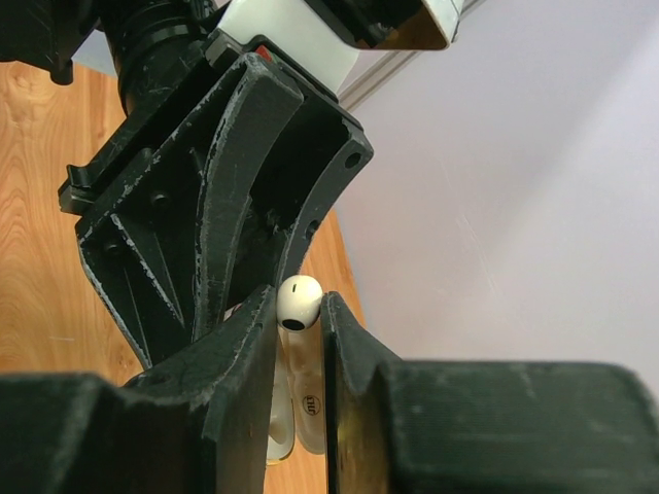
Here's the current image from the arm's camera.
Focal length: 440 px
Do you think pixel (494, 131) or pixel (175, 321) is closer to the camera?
Pixel (175, 321)
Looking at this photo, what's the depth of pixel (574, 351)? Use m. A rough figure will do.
0.57 m
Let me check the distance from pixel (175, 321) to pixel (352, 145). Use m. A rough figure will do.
0.09 m
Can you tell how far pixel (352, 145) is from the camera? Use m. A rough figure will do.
0.17 m
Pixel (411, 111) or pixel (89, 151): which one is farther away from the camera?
Pixel (411, 111)
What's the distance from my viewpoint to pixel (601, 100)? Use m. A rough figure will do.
0.59 m
